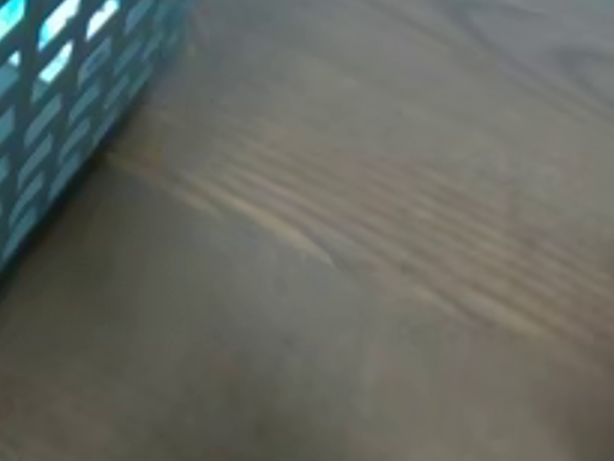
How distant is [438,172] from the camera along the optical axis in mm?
553

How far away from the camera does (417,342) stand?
47.5 centimetres

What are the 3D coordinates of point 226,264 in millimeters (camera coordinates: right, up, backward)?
(-38, -17, -478)

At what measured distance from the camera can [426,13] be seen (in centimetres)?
64.5

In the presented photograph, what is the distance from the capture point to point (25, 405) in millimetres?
410

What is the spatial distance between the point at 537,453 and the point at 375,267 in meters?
0.12

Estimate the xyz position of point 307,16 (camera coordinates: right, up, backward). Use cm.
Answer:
(0.2, 13.0, -61.1)

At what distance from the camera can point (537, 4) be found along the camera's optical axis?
2.237ft

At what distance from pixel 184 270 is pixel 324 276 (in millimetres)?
69

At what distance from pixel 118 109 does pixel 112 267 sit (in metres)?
0.07

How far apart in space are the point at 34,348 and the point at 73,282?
3.9 cm

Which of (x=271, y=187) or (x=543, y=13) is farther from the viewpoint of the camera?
(x=543, y=13)

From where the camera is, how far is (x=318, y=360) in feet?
1.50

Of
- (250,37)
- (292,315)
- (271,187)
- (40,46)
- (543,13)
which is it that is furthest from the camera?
(543,13)

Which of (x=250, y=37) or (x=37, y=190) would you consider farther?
(x=250, y=37)

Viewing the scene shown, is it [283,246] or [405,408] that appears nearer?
[405,408]

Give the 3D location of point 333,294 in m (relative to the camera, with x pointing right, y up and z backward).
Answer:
(0.014, -0.032, -0.482)

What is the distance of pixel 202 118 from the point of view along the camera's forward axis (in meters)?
0.54

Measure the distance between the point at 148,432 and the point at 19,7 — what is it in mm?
186

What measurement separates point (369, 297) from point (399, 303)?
16 mm

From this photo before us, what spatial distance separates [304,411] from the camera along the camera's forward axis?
43.6cm

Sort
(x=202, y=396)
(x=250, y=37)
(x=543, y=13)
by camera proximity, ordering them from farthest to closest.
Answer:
(x=543, y=13) > (x=250, y=37) > (x=202, y=396)

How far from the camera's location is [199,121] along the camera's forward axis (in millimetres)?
534
